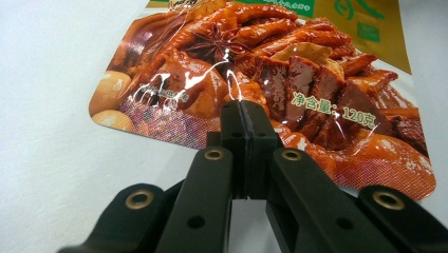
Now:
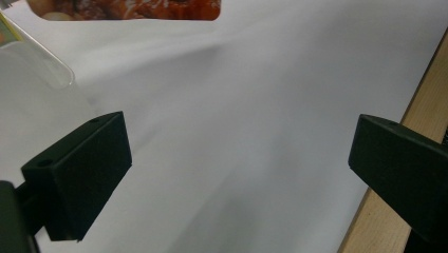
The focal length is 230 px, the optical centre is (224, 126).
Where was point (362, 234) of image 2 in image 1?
out of view
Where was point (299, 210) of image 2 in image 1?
out of view
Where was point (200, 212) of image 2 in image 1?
out of view
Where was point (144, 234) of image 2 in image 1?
out of view
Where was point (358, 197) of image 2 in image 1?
out of view
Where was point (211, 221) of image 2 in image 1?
out of view
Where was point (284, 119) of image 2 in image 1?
hidden
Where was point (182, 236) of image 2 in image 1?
out of view
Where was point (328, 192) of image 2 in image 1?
out of view
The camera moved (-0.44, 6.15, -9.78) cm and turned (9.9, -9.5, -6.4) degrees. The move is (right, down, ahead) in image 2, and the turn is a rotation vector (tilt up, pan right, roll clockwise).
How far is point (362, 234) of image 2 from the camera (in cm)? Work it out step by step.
Same point in image 1: out of view, so can't triangulate
Depth by eye ≈ 13.1 cm
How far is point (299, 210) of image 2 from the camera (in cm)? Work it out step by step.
Same point in image 1: out of view, so can't triangulate
Depth by eye ≈ 14.1 cm
